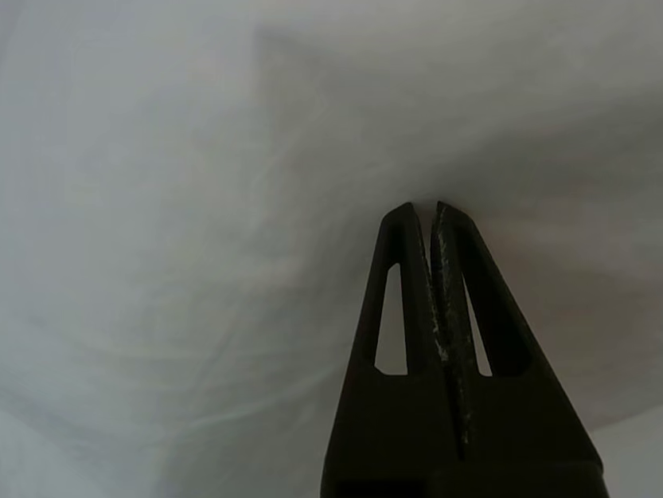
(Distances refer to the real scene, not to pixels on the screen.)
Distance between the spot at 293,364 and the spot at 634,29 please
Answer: About 11.2 cm.
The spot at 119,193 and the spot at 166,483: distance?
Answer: About 8.6 cm apart.
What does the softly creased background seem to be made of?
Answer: fabric
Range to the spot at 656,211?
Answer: Maybe 11.0 cm.
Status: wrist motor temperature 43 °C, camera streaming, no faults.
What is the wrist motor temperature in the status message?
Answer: The wrist motor temperature is 43 °C.
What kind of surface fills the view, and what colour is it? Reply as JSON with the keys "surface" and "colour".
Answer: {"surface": "cloth", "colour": "white"}
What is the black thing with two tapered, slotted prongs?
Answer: a gripper
